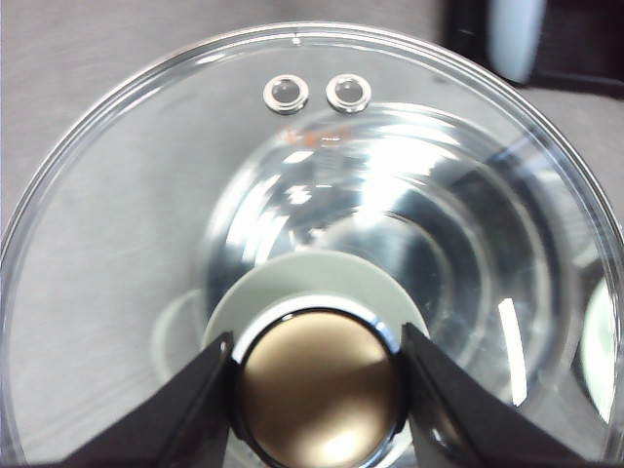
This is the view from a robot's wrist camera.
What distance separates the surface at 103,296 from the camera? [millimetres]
416 millimetres or so.
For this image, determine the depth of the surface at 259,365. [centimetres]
10.8 centimetres.
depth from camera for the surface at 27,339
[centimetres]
It's roughly 40.7 centimetres from the lens.
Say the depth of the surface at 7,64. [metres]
I'd say 0.455 metres.
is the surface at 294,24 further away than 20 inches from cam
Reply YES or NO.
NO
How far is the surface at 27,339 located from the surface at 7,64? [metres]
Just about 0.281 metres.
